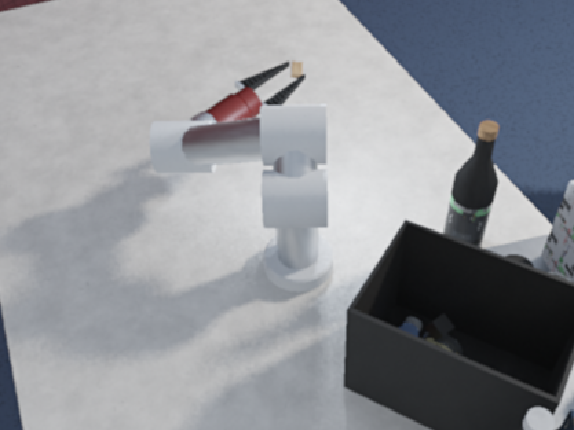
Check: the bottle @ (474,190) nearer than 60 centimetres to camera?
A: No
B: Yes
A

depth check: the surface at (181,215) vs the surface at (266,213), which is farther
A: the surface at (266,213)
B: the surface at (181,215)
B

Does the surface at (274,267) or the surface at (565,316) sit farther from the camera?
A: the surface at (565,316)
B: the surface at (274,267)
B

